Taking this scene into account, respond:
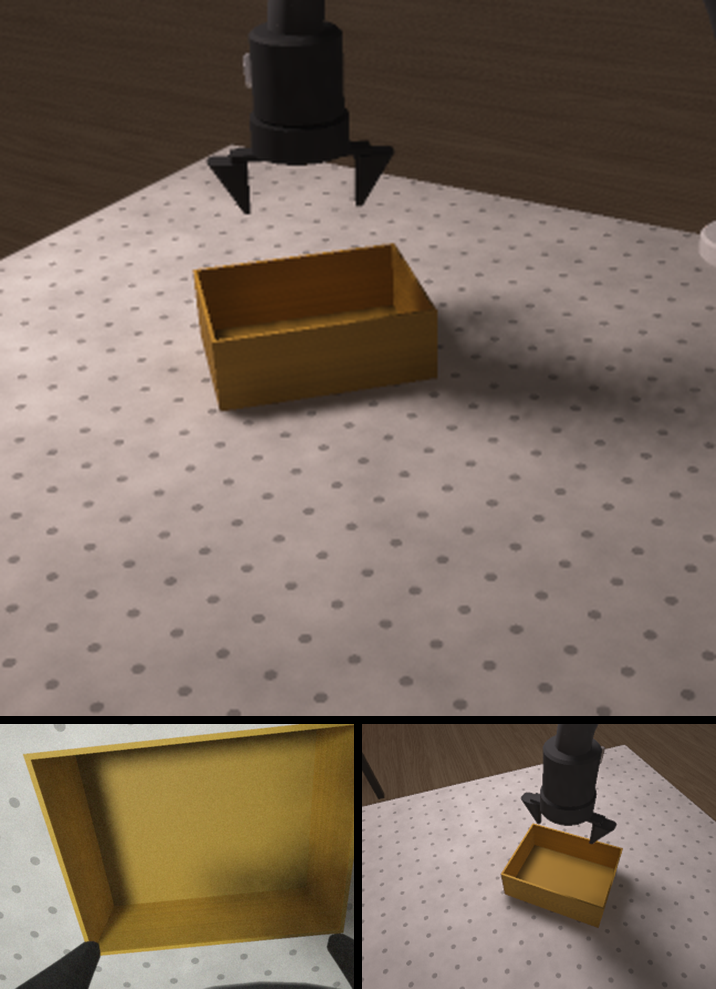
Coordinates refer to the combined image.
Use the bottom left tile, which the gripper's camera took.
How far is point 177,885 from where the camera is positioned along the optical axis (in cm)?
23.8

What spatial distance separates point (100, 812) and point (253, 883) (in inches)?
5.52

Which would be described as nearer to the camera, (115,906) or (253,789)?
(253,789)

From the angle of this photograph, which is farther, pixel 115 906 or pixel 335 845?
pixel 115 906

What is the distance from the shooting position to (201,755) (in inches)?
7.69

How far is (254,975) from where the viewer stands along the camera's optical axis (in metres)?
0.279

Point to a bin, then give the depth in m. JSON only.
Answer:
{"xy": [206, 835], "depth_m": 0.219}

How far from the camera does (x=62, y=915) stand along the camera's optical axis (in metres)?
0.259

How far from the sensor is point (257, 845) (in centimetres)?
22.0

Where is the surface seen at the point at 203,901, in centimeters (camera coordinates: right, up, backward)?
(2.3, -3.9, -23.5)

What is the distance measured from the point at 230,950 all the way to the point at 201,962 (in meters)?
0.032

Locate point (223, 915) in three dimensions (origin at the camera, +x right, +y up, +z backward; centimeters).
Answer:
(3.6, -4.7, -21.3)

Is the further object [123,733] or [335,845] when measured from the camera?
[123,733]

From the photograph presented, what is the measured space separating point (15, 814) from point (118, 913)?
112mm

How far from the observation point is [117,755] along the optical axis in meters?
0.198

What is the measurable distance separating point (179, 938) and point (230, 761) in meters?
0.133

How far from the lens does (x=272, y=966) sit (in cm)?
27.4

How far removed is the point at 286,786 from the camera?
201mm
